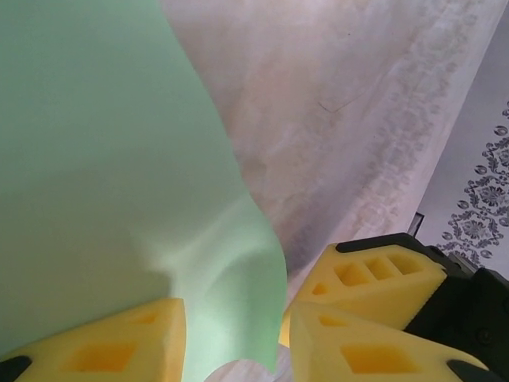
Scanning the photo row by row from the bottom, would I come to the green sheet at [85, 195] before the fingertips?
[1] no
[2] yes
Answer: [1] no
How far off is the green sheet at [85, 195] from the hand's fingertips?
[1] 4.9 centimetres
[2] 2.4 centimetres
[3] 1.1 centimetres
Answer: [1] 4.9 centimetres
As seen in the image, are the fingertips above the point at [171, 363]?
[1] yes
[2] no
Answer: [1] yes
